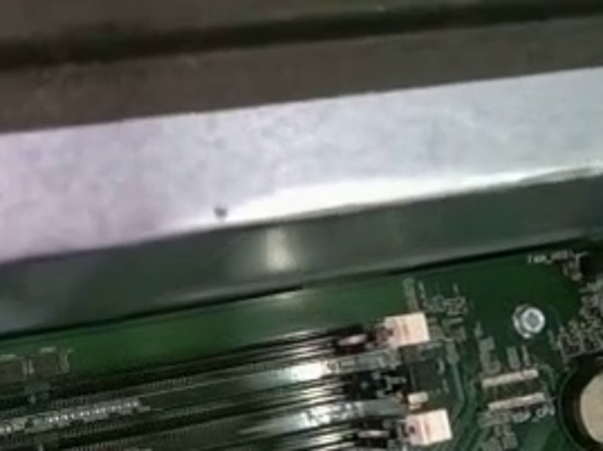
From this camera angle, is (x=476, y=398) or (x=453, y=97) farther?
(x=476, y=398)

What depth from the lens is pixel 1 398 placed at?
17.8 centimetres

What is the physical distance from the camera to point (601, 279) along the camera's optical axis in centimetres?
23.4

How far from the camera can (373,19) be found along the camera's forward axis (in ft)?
0.17

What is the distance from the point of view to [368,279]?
0.21 metres

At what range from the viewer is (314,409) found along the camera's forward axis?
199 millimetres

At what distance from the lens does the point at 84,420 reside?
182 millimetres

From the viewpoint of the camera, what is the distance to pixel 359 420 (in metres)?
0.20

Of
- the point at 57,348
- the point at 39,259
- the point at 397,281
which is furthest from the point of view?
the point at 397,281

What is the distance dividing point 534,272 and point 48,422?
12.2 cm

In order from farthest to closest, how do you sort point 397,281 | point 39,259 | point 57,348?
point 397,281 → point 57,348 → point 39,259

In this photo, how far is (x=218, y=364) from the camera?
0.20 m

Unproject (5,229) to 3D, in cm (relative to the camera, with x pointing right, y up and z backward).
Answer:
(-1.5, 0.0, -4.3)

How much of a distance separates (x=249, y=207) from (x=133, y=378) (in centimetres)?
14.8

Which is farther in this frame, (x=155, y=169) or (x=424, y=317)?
(x=424, y=317)

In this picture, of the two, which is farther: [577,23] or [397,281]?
[397,281]

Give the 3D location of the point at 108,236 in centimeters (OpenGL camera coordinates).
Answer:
(-1.0, -0.1, -4.4)

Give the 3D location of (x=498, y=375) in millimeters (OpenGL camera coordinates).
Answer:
(45, -35, -219)

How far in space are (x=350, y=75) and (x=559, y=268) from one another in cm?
19.0

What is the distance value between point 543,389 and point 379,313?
0.144ft

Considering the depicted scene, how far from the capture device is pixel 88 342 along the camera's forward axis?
18.7 cm

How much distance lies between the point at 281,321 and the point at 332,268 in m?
0.02
